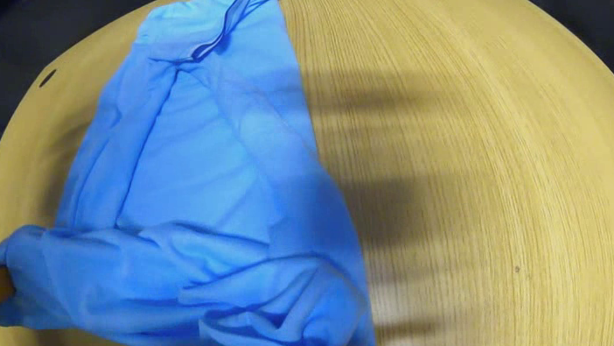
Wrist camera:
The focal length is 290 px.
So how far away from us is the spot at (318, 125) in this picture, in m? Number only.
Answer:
0.178
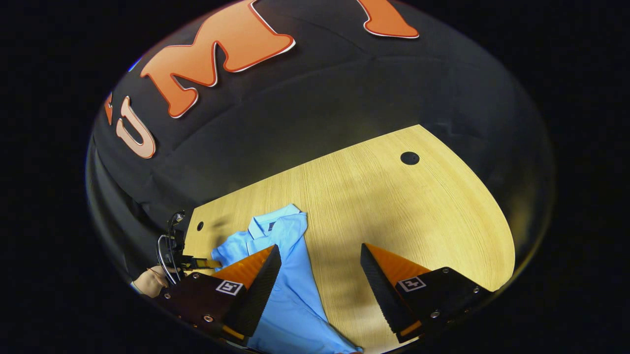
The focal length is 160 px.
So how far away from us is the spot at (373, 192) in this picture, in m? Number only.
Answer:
0.364
